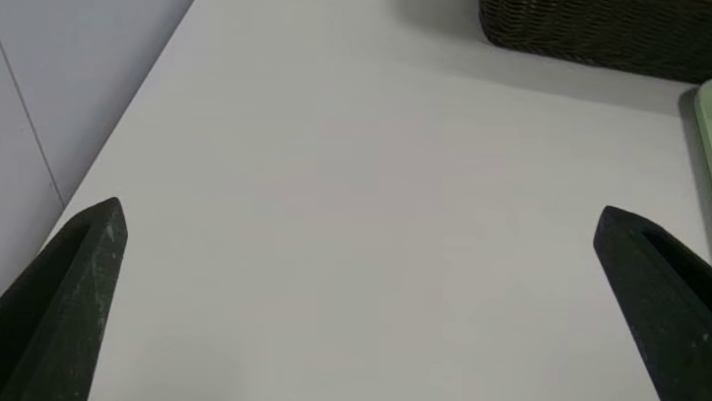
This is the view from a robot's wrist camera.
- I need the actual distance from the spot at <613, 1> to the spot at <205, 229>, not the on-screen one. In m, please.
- 0.339 metres.
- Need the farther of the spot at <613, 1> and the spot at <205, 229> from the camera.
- The spot at <613, 1>.
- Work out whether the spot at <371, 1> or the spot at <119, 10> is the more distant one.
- The spot at <371, 1>.
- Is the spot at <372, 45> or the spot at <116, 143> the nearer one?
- The spot at <116, 143>.
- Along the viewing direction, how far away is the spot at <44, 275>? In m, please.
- 0.095 metres.
